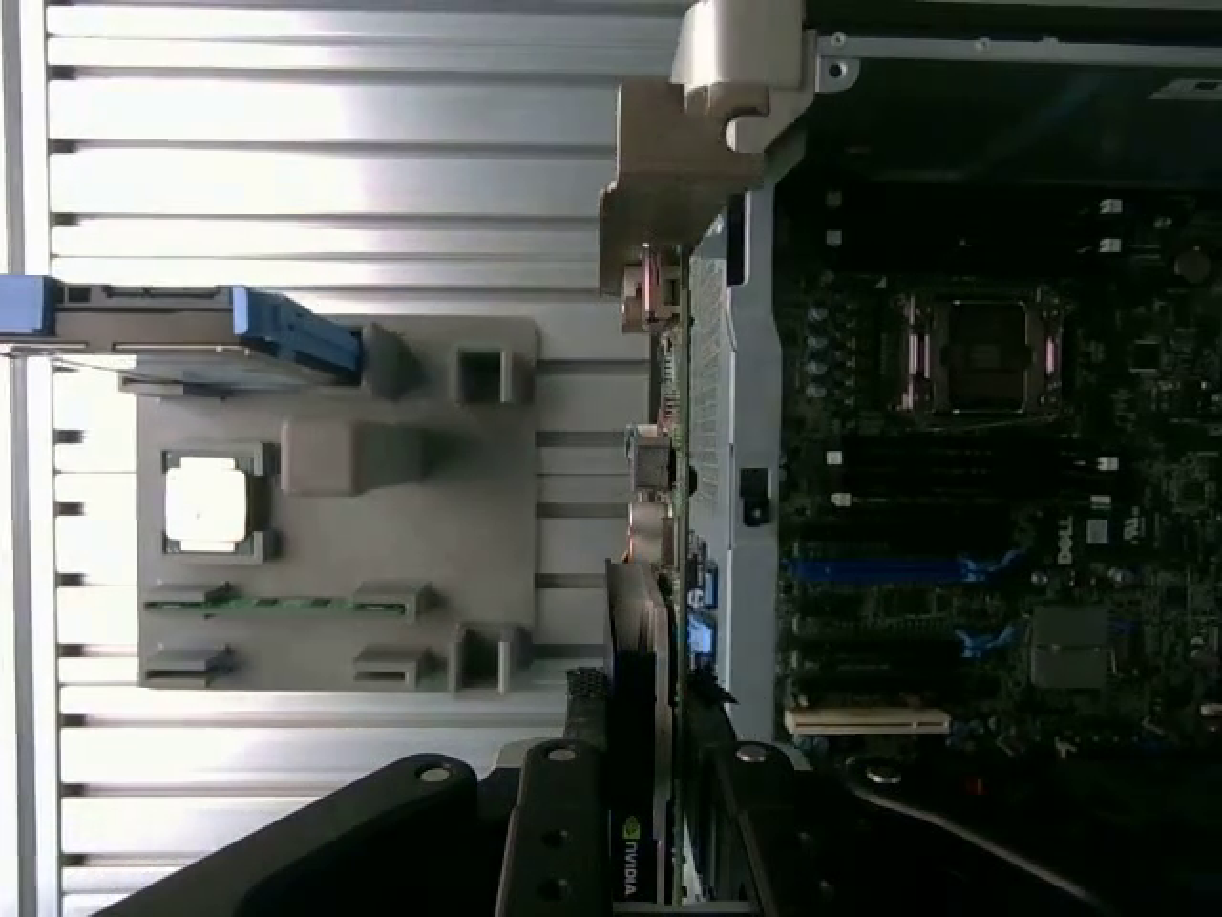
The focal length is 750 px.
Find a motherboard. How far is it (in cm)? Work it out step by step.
Pixel: (1003, 444)
Edge pixels: (998, 188), (998, 753)
Size in the image = 753 - 188 = 565 px
Physical size ≈ 30.8 cm
Distance = focal length × physical size / size in the image = 750 × 30.8 / 565 = 40.9 cm
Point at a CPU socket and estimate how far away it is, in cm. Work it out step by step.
Pixel: (982, 344)
Edge pixels: (904, 349), (1060, 349)
Size in the image = 1060 - 904 = 156 px
Physical size ≈ 8.6 cm
Distance = focal length × physical size / size in the image = 750 × 8.6 / 156 = 41.3 cm
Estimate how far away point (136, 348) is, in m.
0.262
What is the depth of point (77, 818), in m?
0.422
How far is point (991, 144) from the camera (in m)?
0.350
